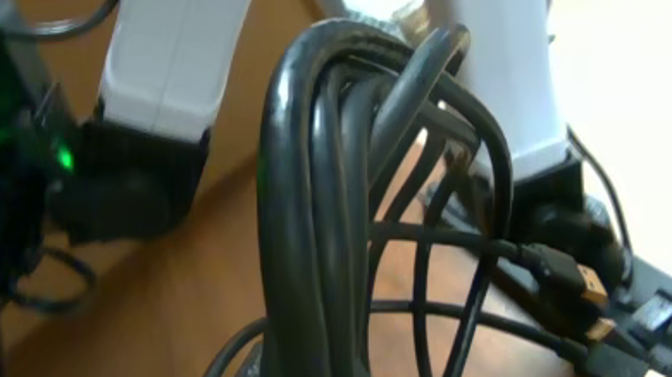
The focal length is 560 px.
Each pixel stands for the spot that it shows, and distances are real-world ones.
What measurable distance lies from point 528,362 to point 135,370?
453 mm

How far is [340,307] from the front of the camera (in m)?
0.073

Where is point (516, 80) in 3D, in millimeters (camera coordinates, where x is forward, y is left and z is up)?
(298, -95, 58)

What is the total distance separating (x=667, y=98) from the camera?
5.748 feet

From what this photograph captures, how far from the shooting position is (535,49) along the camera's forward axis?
11.55 inches

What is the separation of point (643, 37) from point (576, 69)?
0.805 ft

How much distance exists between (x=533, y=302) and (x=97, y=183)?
1.118 ft

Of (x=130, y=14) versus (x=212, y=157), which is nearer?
(x=130, y=14)

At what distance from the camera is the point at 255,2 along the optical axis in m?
0.783

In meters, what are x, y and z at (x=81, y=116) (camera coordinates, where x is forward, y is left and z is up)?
(0.757, 0.352, 0.100)

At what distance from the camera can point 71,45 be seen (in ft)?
2.342

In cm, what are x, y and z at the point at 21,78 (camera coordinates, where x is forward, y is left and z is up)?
(24.9, 14.5, 5.1)

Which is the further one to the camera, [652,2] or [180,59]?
[652,2]

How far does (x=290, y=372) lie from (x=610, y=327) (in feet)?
1.234

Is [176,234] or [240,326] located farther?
[176,234]

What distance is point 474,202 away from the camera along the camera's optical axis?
33.7 cm

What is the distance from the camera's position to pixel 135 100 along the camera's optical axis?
255 mm

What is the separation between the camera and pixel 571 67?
2086 mm

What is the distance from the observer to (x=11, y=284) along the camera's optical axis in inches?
9.97

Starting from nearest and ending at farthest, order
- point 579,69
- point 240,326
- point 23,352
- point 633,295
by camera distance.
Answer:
point 633,295 < point 240,326 < point 23,352 < point 579,69

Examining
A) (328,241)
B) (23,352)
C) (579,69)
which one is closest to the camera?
(328,241)

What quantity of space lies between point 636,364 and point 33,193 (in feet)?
1.220

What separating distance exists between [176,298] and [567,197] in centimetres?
53.1
